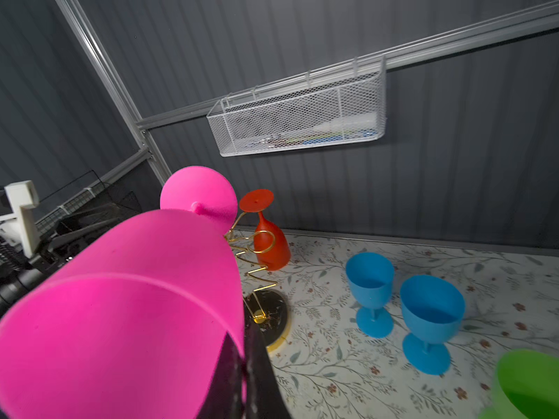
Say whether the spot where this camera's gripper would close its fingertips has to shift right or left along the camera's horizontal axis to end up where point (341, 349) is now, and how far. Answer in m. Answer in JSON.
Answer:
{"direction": "right", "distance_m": 0.143}

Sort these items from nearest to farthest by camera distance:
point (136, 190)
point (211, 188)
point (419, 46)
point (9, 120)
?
1. point (211, 188)
2. point (419, 46)
3. point (9, 120)
4. point (136, 190)

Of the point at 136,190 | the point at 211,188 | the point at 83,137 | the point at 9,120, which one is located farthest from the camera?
the point at 136,190

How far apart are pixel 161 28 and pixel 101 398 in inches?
30.56

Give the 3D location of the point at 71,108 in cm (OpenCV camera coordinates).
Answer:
(-64.6, -29.6, 63.4)

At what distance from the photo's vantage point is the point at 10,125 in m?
0.510

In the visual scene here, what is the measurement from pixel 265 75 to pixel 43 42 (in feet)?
2.129

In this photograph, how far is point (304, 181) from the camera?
2.464ft

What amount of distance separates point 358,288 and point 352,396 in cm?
19.5

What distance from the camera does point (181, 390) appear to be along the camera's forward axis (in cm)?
10.3

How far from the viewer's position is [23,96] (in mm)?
531

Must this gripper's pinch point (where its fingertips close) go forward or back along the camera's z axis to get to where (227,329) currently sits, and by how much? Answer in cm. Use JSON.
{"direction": "back", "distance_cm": 2.4}

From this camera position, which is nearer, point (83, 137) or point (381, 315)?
point (381, 315)

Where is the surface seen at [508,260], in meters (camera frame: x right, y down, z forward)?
(0.505, 0.105, 0.616)

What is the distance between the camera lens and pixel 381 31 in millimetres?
473

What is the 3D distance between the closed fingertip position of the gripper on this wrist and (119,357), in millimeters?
60

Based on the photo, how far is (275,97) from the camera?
0.583 metres

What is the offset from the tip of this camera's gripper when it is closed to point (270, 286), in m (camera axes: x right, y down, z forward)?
(-0.018, 0.166, 0.611)

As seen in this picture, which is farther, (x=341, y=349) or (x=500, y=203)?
(x=500, y=203)

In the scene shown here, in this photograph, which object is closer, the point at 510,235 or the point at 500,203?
the point at 500,203

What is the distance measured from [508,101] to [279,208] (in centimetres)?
58.7

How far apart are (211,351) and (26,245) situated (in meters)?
0.300

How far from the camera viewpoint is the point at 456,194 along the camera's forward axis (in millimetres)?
628

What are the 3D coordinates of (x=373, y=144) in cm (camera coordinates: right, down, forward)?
(22.3, -15.0, 61.4)

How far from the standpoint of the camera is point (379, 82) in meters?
0.428

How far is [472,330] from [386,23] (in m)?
0.573

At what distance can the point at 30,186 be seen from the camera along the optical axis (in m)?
0.250
